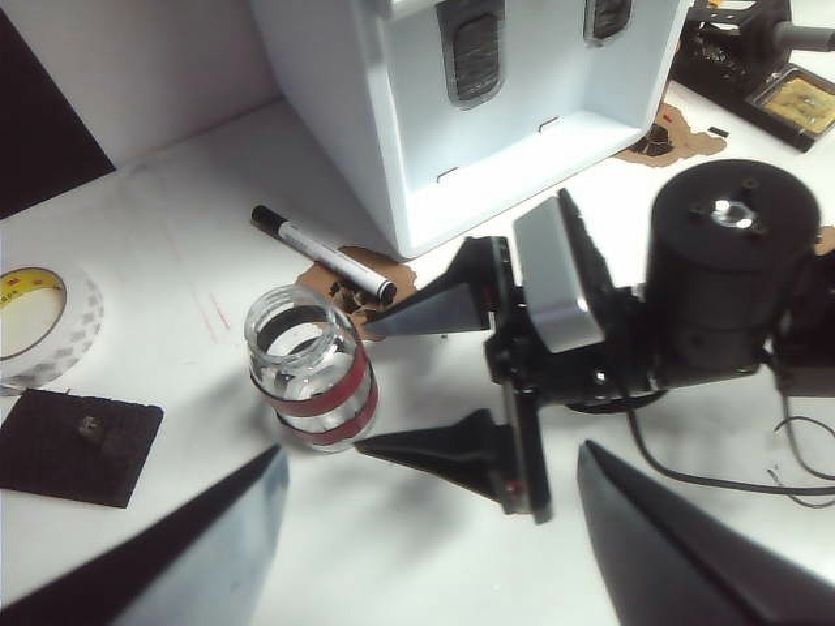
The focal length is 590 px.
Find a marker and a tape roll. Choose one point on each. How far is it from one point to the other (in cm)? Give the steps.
Marker: pixel (268, 221), depth ≈ 49.0 cm
Tape roll: pixel (39, 357), depth ≈ 43.0 cm
Difference in the image plane ≈ 18.4 cm
Depth difference = 49.0 − 43.0 = 6.0 cm
Total distance = √(difference in the image plane² + depth difference²) = √(18.4² + 6.0²) = 19.4 cm
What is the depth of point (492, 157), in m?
0.496
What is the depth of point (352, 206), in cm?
50.5
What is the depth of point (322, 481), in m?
0.387
